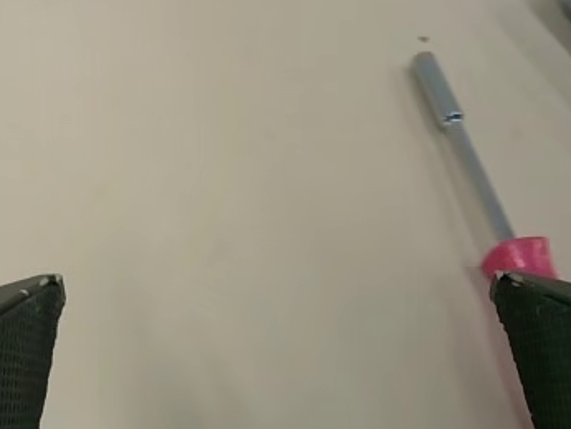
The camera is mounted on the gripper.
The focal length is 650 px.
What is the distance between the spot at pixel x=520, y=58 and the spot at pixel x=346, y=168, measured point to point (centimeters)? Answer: About 9.5cm.
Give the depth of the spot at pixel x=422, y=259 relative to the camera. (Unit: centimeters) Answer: 22.2cm from the camera.
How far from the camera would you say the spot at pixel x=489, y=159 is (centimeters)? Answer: Approximately 24.8cm.
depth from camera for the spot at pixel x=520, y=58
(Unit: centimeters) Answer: Somewhere near 27.6cm.
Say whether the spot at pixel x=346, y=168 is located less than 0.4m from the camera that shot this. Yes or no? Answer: Yes
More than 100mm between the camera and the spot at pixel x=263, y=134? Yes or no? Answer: Yes
